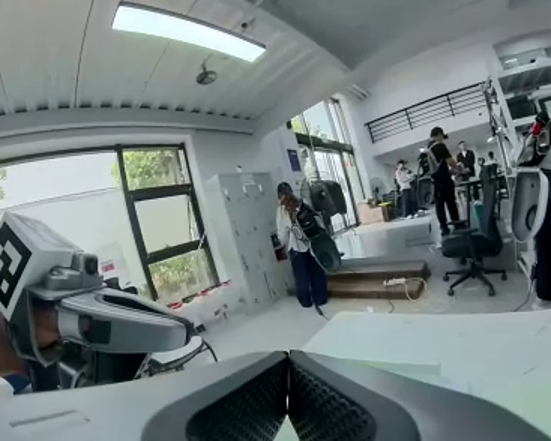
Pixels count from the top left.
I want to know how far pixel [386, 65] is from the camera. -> 2.31 m.
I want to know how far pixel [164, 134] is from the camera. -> 2.82 m.
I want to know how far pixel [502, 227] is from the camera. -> 2.35 m.
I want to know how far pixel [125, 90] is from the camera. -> 2.08 m.
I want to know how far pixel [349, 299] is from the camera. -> 2.43 m.
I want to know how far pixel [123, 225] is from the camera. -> 2.56 m.
